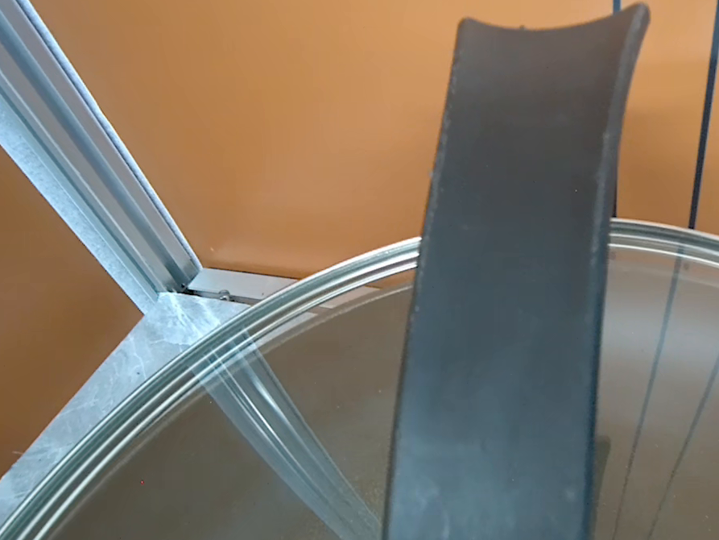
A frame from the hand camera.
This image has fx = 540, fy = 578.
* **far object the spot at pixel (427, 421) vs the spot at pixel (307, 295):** The spot at pixel (307, 295).
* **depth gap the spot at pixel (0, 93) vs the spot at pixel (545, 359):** 298 mm.
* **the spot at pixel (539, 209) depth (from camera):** 79 mm.
